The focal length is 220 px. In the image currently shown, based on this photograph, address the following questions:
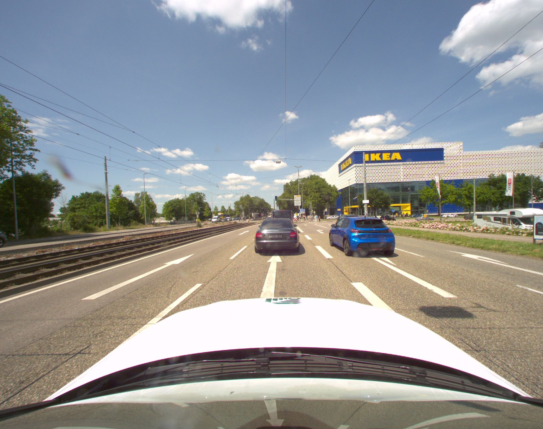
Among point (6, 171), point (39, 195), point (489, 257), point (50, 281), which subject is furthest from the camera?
point (39, 195)

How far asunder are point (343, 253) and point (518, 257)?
560cm

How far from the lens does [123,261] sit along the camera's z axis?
25.2 ft

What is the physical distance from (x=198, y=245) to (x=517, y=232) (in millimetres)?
18554

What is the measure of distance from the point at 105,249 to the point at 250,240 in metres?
8.00

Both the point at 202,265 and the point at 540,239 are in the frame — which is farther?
the point at 540,239

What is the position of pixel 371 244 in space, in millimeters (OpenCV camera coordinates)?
(3224, 956, 6867)

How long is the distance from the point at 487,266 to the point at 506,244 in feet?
13.5

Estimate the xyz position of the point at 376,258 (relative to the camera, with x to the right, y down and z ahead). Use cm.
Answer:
(360, 148, 723)

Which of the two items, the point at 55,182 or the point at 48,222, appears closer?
the point at 55,182

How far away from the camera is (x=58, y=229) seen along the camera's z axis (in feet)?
97.7

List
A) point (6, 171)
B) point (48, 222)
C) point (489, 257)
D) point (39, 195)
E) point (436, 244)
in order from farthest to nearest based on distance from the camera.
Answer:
1. point (48, 222)
2. point (39, 195)
3. point (6, 171)
4. point (436, 244)
5. point (489, 257)

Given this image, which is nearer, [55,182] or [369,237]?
[369,237]

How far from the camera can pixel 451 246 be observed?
30.5 feet

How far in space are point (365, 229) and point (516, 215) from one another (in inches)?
1159

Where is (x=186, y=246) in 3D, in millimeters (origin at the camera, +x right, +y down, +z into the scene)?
(-4431, 1662, 11517)

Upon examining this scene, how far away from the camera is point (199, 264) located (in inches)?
276

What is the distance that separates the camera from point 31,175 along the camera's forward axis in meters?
25.2

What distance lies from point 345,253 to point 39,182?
33.8 meters

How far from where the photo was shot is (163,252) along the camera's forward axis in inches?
384

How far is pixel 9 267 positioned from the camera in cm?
832

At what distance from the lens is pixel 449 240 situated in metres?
10.8

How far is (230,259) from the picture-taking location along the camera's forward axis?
25.3 ft
